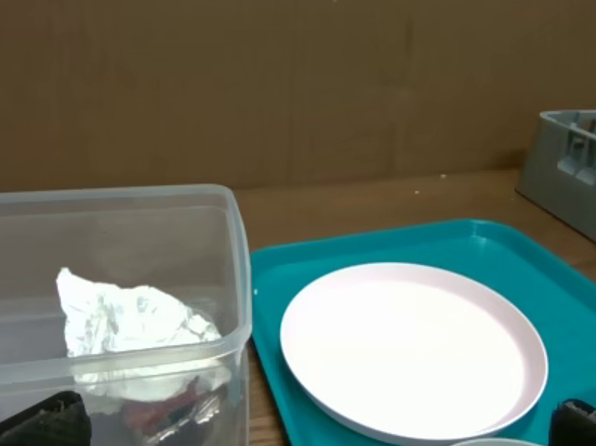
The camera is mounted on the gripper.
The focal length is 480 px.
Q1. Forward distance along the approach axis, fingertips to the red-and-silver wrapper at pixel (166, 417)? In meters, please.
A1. 0.097 meters

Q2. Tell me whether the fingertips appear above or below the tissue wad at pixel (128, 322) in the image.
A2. Below

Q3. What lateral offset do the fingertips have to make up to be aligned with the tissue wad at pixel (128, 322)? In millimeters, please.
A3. Left: 115 millimeters

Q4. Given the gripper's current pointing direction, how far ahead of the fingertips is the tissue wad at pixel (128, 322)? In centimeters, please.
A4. 16.7 centimeters

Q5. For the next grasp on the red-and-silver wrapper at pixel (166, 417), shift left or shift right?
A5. Left

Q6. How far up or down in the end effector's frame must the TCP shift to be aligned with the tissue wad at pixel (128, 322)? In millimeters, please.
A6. Down: 93 millimeters

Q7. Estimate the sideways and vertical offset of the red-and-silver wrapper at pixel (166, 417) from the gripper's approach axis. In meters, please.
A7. Left: 0.072 meters, down: 0.098 meters

